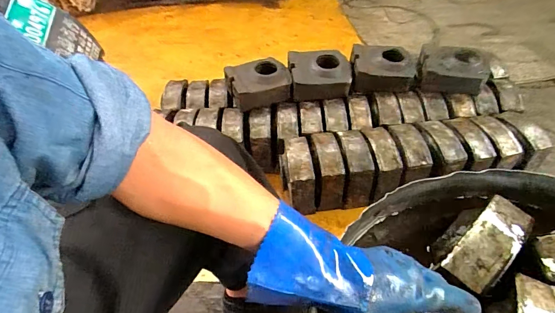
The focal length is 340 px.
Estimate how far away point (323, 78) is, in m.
1.026
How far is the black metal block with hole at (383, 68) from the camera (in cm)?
105.8
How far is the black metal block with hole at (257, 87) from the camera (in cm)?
107.4
